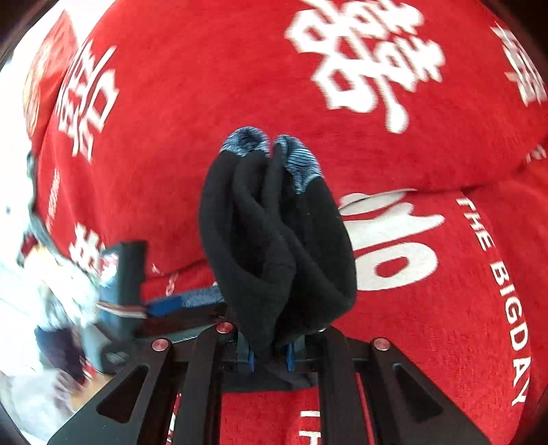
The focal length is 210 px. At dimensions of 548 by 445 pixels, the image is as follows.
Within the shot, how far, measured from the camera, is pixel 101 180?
12.03 inches

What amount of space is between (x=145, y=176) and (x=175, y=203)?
69mm

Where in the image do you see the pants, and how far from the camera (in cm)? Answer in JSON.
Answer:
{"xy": [274, 240], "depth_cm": 7.5}

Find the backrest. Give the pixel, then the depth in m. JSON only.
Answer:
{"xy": [206, 86], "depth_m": 0.194}

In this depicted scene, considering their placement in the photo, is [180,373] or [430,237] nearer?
[180,373]

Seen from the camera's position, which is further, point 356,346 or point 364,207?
point 364,207

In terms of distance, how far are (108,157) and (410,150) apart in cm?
46.3

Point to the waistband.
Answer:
(301, 164)

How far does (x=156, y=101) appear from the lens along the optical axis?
0.208 meters

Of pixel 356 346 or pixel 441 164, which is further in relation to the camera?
pixel 441 164

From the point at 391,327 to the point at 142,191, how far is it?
411mm

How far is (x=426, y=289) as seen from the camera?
7.87 inches

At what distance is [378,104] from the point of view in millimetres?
184

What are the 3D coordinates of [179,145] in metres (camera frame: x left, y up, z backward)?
(0.119, 0.116, -0.246)

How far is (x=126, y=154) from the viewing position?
263 mm

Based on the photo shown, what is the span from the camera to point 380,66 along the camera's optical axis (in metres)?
0.162

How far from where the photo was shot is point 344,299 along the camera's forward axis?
0.071m

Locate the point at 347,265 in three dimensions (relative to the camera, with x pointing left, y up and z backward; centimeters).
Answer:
(-3.0, -1.3, -7.6)

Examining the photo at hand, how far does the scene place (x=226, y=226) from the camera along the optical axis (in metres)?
0.080

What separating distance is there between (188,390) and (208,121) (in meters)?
0.258
